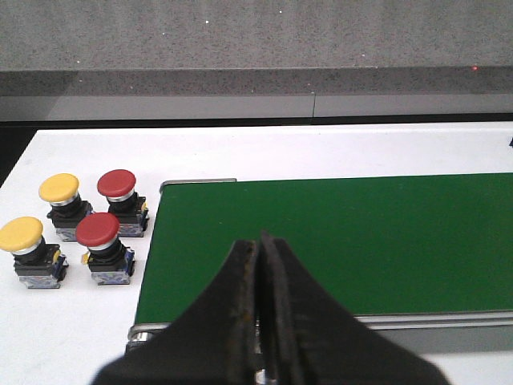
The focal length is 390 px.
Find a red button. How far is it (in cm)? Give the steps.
Position in the image: (98, 228)
Opposite edges: (76, 229), (119, 229)
Span in pixels = 119 - 76 = 43 px
Real span ≈ 3.7 cm
Distance from the camera = focal length × real span / span in pixels = 390 × 3.7 / 43 = 33.6 cm
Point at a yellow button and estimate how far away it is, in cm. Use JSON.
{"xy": [22, 233], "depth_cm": 35.3}
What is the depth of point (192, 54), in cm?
54.8
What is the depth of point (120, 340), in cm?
35.7
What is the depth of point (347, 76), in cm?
52.7
